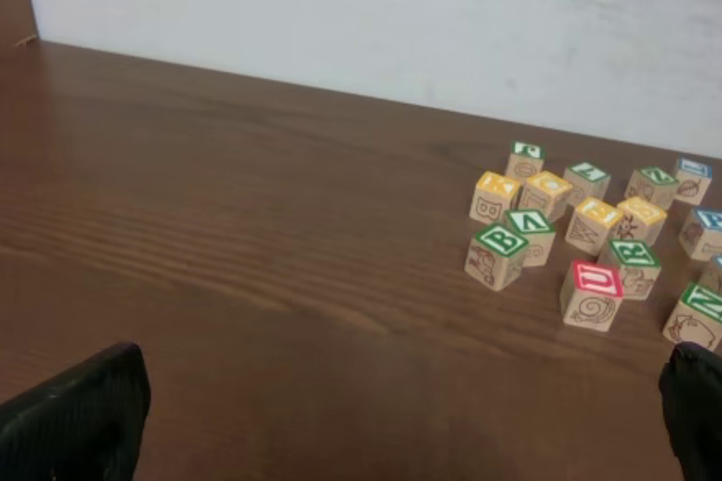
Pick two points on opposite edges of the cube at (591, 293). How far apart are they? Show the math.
Real size ≈ 4.0 cm
Edges: (585, 327), (597, 266)
Size in the image = √((597 - 585)² + (327 - 266)²) = 62 px
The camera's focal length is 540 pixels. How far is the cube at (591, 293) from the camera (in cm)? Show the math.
Distance from the camera = focal length × real size / size in the image = 540 × 4.0 / 62 = 34.8 cm
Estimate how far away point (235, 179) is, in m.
0.444
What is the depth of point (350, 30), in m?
0.598
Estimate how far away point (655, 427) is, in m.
0.286
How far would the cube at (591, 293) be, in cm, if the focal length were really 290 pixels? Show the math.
Distance from the camera = focal length × real size / size in the image = 290 × 4.0 / 62 = 18.7 cm
